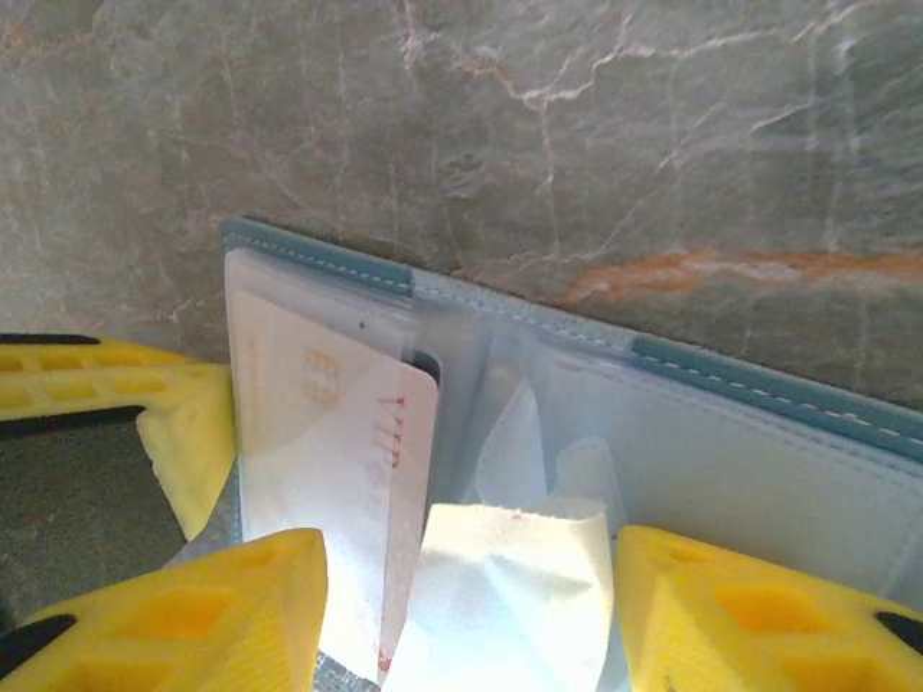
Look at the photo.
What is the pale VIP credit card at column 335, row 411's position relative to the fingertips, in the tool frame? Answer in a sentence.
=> I'd say 2.8cm to the left, 0.8cm up and 3.1cm forward.
